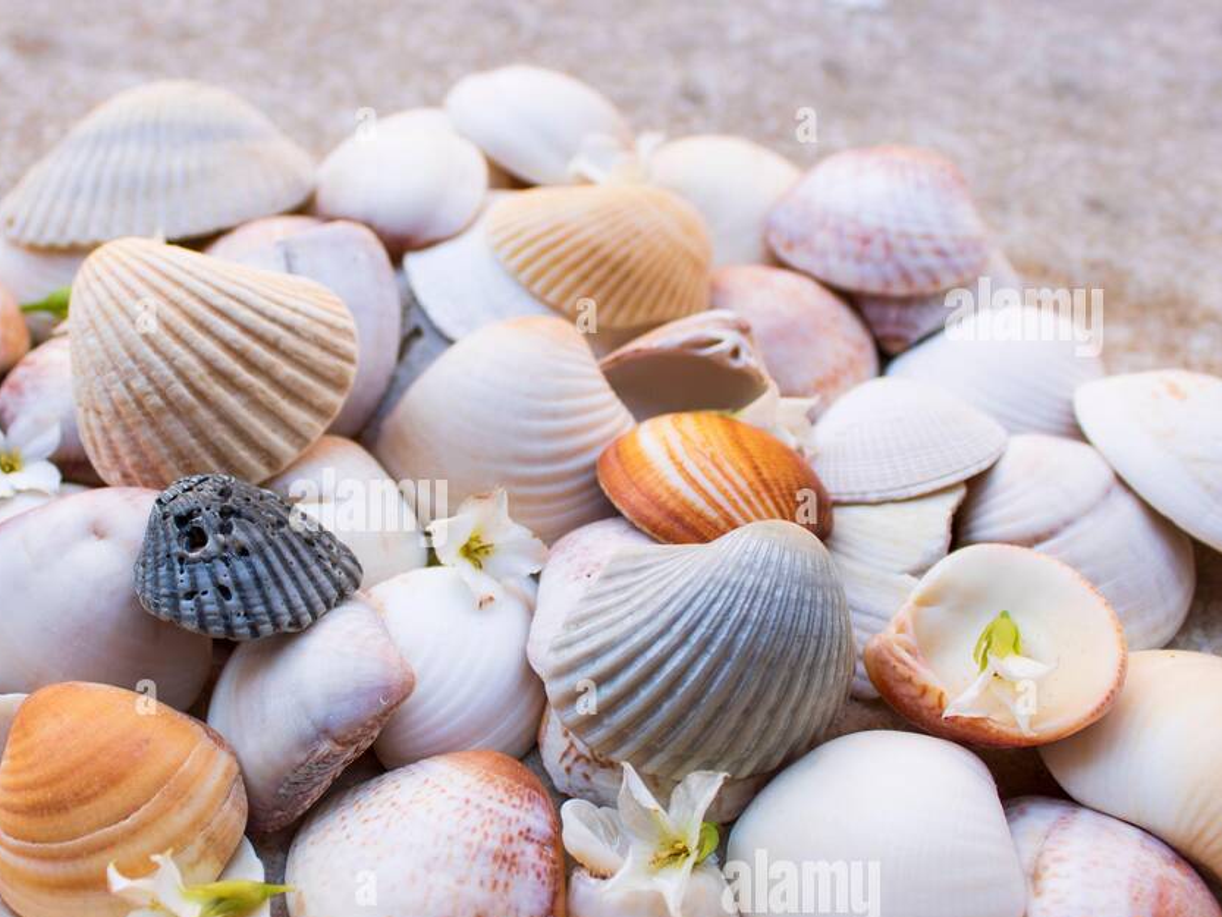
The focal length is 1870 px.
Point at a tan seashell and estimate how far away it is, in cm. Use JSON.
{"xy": [201, 364], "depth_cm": 24.3}
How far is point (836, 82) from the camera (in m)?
0.38
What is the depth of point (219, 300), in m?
0.24
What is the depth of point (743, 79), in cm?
38.1
